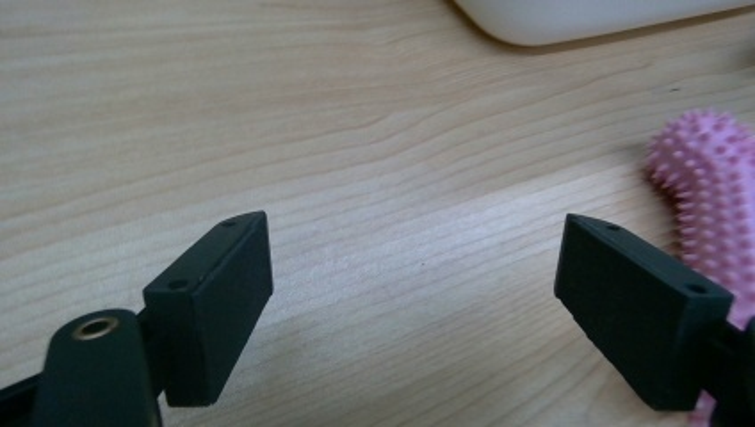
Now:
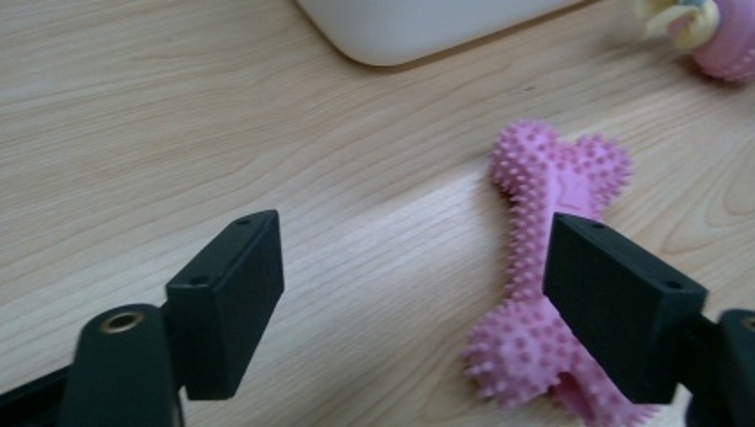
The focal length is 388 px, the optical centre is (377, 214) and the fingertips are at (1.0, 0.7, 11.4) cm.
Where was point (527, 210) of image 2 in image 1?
[714, 205]
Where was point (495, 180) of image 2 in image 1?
[654, 174]
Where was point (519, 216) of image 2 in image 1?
[698, 211]
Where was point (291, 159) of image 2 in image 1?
[425, 122]
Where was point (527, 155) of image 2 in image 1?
[713, 146]
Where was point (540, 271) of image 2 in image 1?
[731, 273]
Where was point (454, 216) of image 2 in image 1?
[605, 206]
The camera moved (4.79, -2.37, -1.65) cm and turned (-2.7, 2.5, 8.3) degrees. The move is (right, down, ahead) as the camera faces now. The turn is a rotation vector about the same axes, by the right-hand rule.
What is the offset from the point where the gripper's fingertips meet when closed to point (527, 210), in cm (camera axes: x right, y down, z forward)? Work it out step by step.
Same point in image 1: (714, 205)
Lens distortion: small
Without the rotation = (714, 205) rotated by (2.7, -2.5, -8.3) degrees = (681, 141)
Disparity in x = 681 - 527 = 154 px
Pixels from centre = 681 - 377 = 304 px
Depth = (focal length * move right - pixels from centre * move ahead) / disparity = (388 * 4.79 - 304 * (-1.65)) / 154 = (1858.52 - (-501.6)) / 154 = 2360.12 / 154 = 15.3 cm
Right of the camera = (x - centre x) * depth / focal length = (527 - 377) * 15.3 / 388 = 5.9 cm
Down from the camera = (y - centre y) * depth / focal length = (210 - 214) * 15.3 / 388 = -0.2 cm
Offset = (right, down, depth) - fingertips = (5.9, -0.2, 15.3) - (1.0, 0.7, 11.4) = (4.9, -0.9, 3.9) cm
Between the fingers? no
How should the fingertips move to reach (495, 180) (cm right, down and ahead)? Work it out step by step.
Same point in image 1: (654, 174)
Lens distortion: small
Without the rotation = (654, 174) rotated by (2.7, -2.5, -8.3) degrees = (622, 119)
Disparity in x = 622 - 495 = 127 px
Pixels from centre = 622 - 377 = 245 px
Depth = (focal length * move right - pixels from centre * move ahead) / disparity = (388 * 4.79 - 245 * (-1.65)) / 127 = (1858.52 - (-404.25)) / 127 = 2262.77 / 127 = 17.8 cm
Right of the camera = (x - centre x) * depth / focal length = (495 - 377) * 17.8 / 388 = 5.4 cm
Down from the camera = (y - centre y) * depth / focal length = (180 - 214) * 17.8 / 388 = -1.6 cm
Offset = (right, down, depth) - fingertips = (5.4, -1.6, 17.8) - (1.0, 0.7, 11.4) = (4.4, -2.3, 6.4) cm
Between the fingers? no
